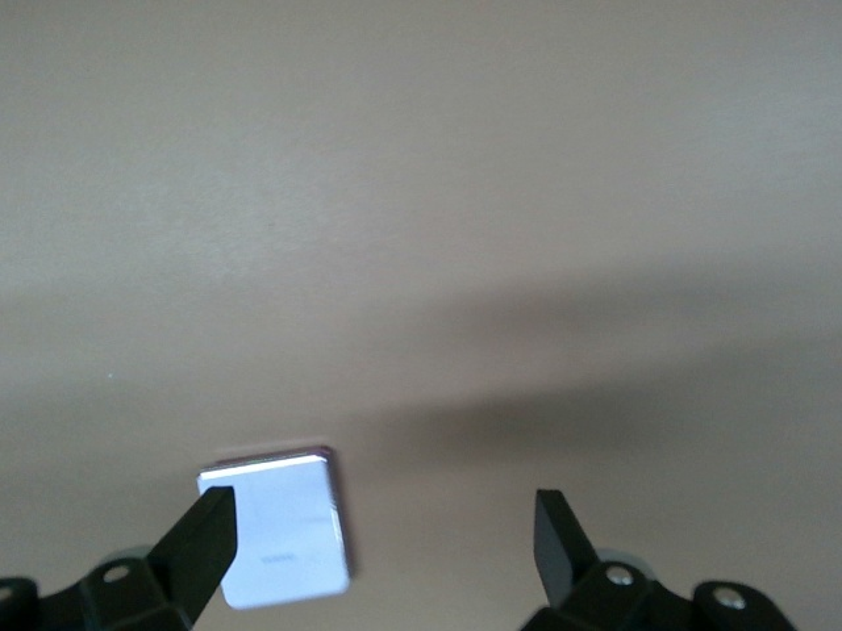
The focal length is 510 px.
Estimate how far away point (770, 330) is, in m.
0.292
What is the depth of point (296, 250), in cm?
28.9
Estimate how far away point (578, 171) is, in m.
0.282
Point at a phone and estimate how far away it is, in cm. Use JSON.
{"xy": [278, 530], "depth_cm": 29.3}
